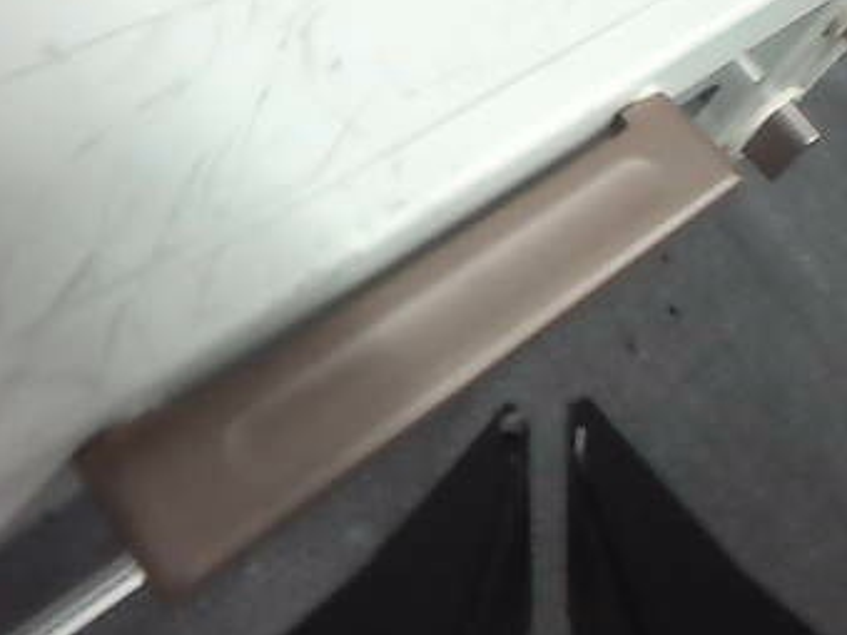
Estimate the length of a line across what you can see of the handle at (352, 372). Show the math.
Real size ≈ 13.4 cm
Edges: (120, 527), (705, 138)
Apparent size = √((705 - 120)² + (527 - 138)²) = 703 px
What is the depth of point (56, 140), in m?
0.188
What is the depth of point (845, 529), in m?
0.419
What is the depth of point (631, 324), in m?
0.434
